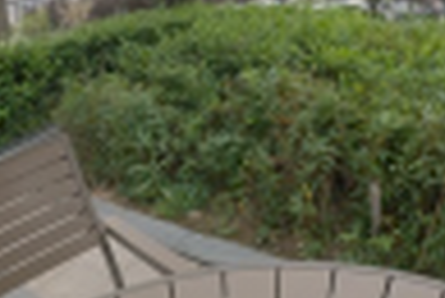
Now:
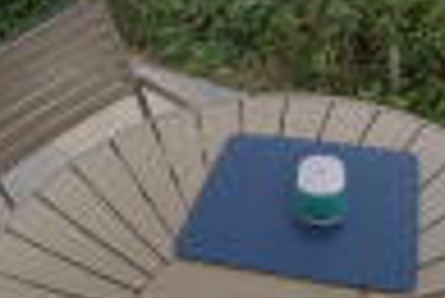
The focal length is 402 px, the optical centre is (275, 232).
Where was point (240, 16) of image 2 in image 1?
[212, 154]
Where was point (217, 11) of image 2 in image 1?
[188, 149]
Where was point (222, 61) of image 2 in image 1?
[193, 204]
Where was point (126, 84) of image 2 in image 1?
[90, 233]
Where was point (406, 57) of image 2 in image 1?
[386, 191]
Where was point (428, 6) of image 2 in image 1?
[408, 134]
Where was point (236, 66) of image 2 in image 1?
[208, 209]
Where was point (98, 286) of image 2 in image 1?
out of view
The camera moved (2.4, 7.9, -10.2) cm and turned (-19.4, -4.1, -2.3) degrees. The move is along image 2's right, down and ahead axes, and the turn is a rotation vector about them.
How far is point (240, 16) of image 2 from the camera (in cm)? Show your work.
Same point in image 1: (212, 154)
Lens distortion: too large to triangulate
Depth ~ 187.8 cm
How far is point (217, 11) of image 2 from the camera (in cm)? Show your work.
Same point in image 1: (188, 149)
Lens distortion: too large to triangulate
Depth ~ 198.0 cm
